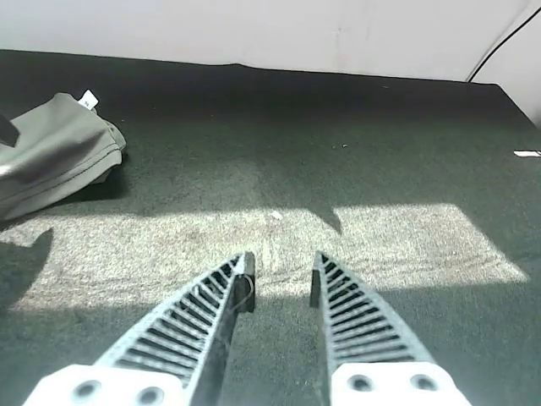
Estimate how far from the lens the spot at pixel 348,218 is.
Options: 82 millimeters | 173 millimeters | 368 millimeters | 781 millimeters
368 millimeters
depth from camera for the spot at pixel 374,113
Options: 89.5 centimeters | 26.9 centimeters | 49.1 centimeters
49.1 centimeters
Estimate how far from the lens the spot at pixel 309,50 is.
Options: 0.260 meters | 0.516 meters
0.516 meters
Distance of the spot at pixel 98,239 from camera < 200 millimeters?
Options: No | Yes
No
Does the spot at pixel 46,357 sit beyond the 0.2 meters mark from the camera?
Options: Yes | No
Yes
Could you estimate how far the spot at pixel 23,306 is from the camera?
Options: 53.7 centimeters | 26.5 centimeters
26.5 centimeters
